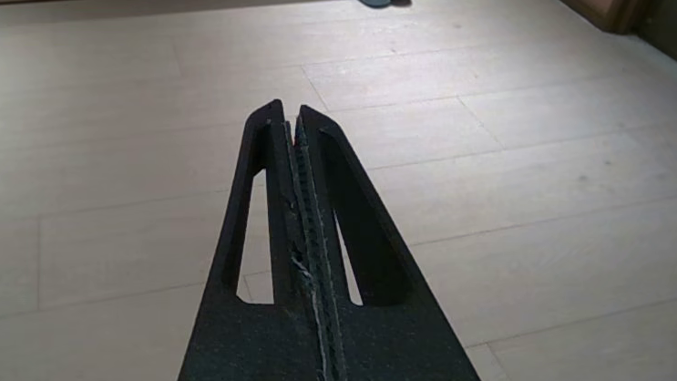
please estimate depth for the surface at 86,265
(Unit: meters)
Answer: The camera is 0.889 m from the surface at 86,265.
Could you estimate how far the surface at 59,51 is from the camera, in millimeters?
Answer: Around 1313 mm.
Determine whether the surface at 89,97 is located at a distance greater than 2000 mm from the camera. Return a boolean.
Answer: False
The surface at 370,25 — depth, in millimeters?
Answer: Estimated at 1597 mm.
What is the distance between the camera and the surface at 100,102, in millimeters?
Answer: Somewhere near 1193 mm.
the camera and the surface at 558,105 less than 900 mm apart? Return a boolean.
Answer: False
